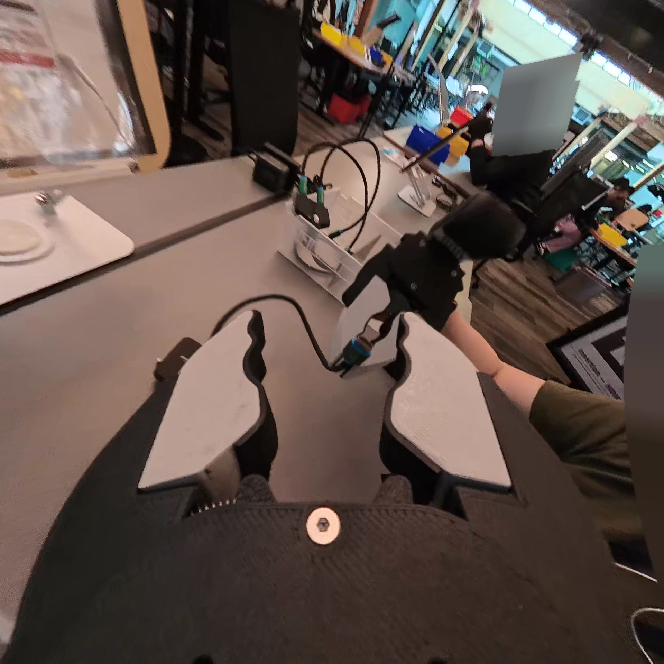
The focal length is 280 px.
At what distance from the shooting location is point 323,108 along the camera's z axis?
13.363 feet

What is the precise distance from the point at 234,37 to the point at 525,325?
290.2 cm

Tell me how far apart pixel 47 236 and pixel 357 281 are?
422 millimetres

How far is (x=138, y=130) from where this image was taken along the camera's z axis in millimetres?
323

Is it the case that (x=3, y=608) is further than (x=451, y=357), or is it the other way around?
(x=3, y=608)

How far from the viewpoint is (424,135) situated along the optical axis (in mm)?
1745

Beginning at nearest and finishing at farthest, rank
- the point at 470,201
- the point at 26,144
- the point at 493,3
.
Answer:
1. the point at 470,201
2. the point at 26,144
3. the point at 493,3

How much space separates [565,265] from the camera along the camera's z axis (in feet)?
14.041

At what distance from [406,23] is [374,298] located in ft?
23.219

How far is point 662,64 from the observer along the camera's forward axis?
3.828 metres

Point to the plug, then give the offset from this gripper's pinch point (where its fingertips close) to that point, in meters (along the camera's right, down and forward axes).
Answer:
[356,352], offset (0.019, 0.024, 0.072)

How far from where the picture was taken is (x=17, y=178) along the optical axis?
0.796ft

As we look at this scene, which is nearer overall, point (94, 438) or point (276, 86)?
point (94, 438)

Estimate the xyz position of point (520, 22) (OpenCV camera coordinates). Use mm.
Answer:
(3067, -5044, 4537)

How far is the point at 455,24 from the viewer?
4.707 metres

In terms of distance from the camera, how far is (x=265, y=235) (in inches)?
23.12

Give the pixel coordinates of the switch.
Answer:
(176, 359)

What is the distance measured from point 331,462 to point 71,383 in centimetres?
30.2

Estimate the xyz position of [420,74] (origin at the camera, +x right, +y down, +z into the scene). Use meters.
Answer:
(1.489, -4.362, 4.714)
